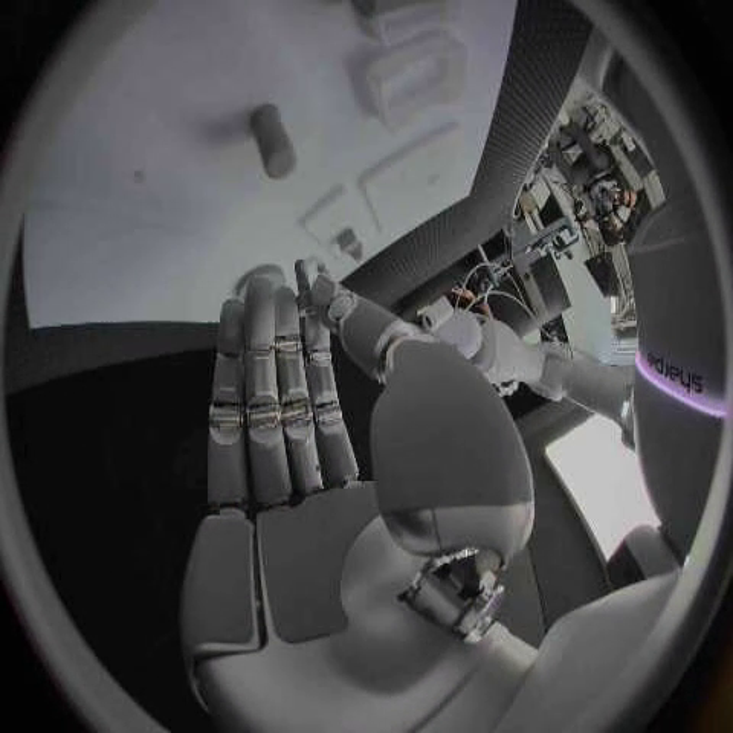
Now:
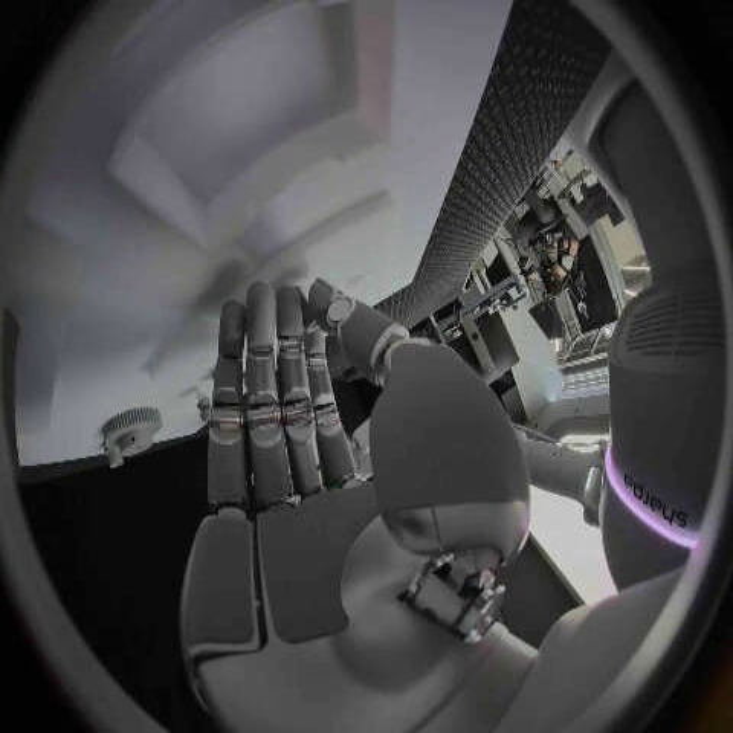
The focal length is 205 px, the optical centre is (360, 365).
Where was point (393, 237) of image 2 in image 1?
[456, 152]
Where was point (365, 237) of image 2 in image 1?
[441, 150]
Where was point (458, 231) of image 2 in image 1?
[501, 154]
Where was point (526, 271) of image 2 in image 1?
[580, 217]
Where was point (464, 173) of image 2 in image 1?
[500, 111]
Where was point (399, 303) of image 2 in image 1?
[457, 217]
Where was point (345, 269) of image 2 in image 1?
[428, 171]
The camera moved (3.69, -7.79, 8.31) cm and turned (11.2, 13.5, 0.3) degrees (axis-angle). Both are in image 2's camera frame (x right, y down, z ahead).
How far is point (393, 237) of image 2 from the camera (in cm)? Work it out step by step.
Same point in image 1: (456, 152)
Lens distortion: too large to triangulate
Depth ~ 14.0 cm
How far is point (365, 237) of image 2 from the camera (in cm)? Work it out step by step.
Same point in image 1: (441, 150)
Lens distortion: too large to triangulate
Depth ~ 12.2 cm
